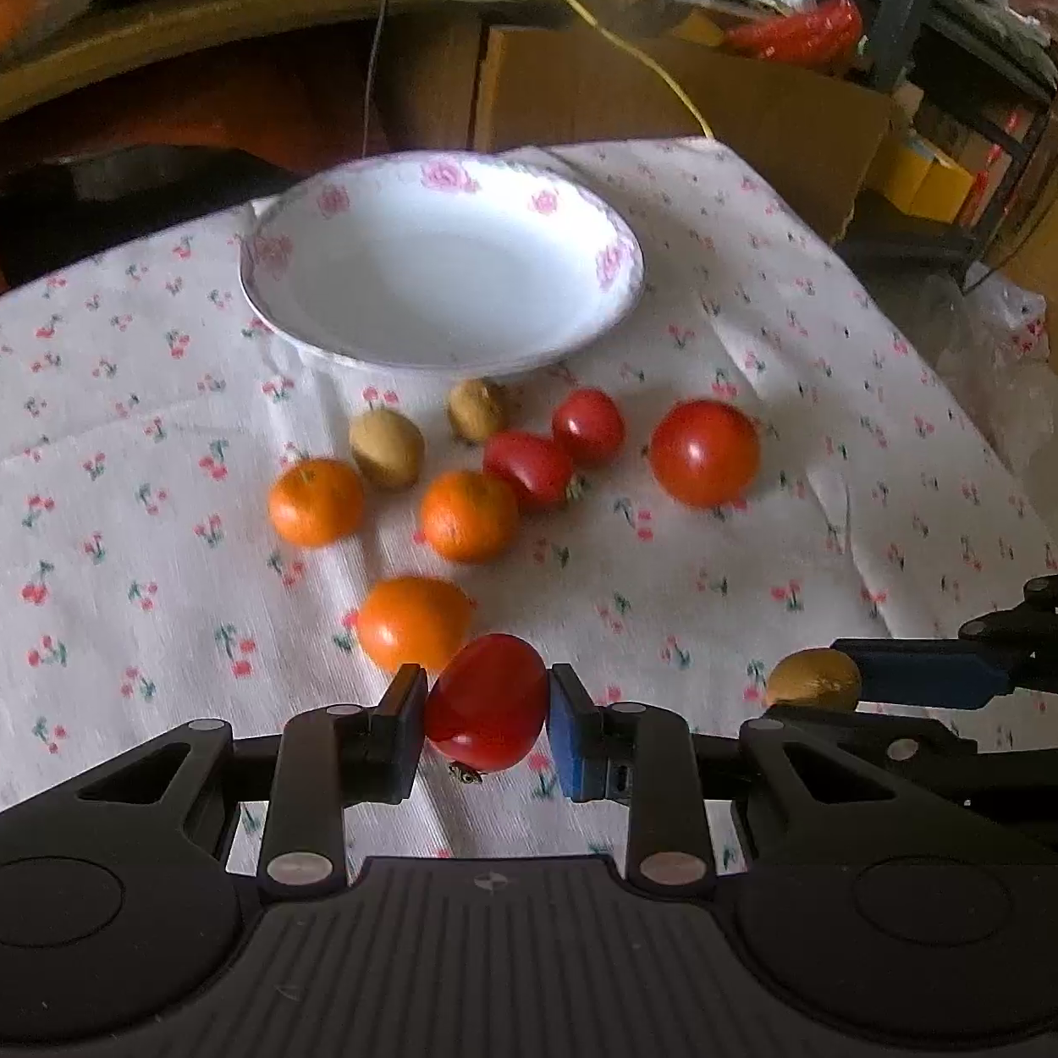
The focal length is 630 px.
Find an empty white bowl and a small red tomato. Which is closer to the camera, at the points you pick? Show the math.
Empty white bowl: pixel (441, 217), depth ≈ 30.2 cm
Small red tomato: pixel (487, 710), depth ≈ 13.4 cm
Depths: 13.4 < 30.2
Answer: small red tomato
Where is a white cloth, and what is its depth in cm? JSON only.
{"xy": [68, 471], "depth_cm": 21.7}
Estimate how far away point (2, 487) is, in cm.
21.0
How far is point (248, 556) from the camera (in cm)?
21.0
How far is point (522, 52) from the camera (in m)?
0.305
